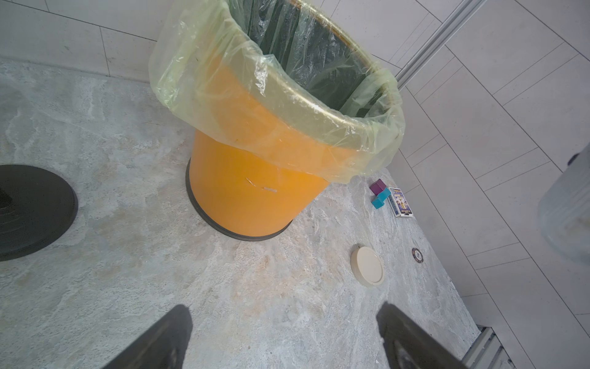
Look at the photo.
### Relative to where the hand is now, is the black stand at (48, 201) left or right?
left

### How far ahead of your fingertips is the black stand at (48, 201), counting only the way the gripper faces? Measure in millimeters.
about 163 millimeters

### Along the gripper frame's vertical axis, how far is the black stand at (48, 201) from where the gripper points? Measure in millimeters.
37 millimeters down

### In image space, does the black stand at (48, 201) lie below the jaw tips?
no

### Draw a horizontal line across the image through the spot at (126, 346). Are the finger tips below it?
no

